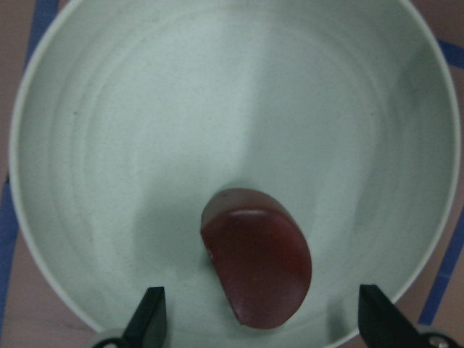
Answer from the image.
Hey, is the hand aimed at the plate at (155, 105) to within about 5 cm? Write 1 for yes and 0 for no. 0
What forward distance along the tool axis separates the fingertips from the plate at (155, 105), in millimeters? 7 mm
